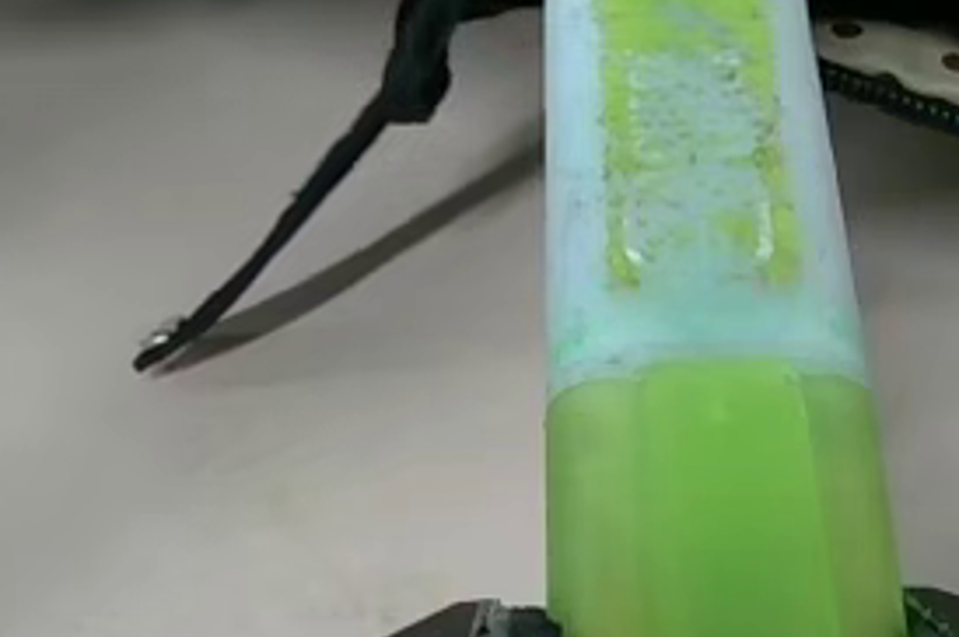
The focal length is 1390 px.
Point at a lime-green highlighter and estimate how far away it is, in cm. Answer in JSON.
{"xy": [719, 537], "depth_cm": 9.1}
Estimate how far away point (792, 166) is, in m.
0.11
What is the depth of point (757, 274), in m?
0.10
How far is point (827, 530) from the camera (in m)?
0.09
